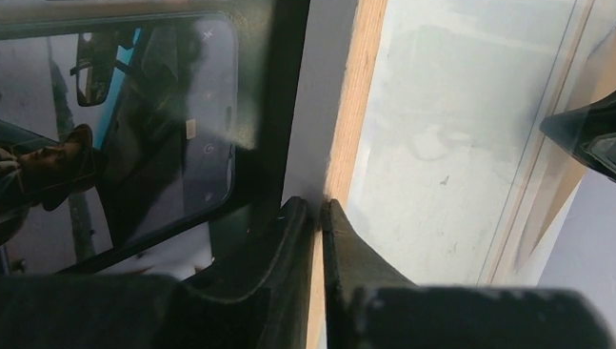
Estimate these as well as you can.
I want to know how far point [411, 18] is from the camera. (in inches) ~7.1 inches
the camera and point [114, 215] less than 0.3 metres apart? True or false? true
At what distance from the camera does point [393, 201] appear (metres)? ~0.233 metres
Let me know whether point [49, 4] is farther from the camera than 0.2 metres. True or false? false
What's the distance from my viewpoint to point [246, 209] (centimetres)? ~15.3 centimetres
